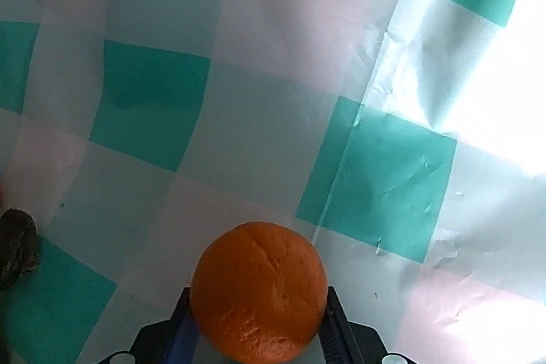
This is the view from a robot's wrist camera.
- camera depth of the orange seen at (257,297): 9.5 cm
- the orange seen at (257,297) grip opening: 4.2 cm
